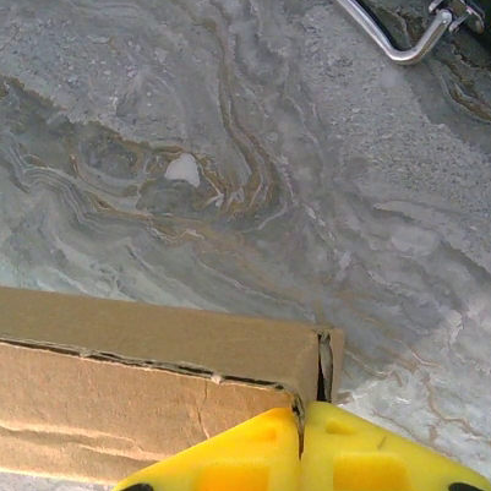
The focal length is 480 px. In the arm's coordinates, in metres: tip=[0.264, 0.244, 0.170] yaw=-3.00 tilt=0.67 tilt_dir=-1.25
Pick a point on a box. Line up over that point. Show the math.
Box: pixel (86, 388)
Going straight down, the gripper lands at: (343, 384)
Gap right in the picture ≈ -0.044 m
Gap up in the picture ≈ 0.009 m
Picture right, in the arm's axes = (cos(yaw), sin(yaw)) = (cos(-3.00), sin(-3.00)) = (-0.990, -0.141)
Picture up, in the arm's axes = (-sin(yaw), cos(yaw)) = (0.141, -0.990)
Move = gap right · picture right + gap up · picture up = -0.044 · (-0.990, -0.141) + 0.009 · (0.141, -0.990) = (0.045, -0.003) m
Goal = tip + move = (0.264, 0.244) + (0.045, -0.003) = (0.309, 0.241) m
Distance to move = √(0.045² + (-0.003)²) = 0.045 m
Already lined up (within 0.02 m)? 0.045 ≥ 0.02, so no
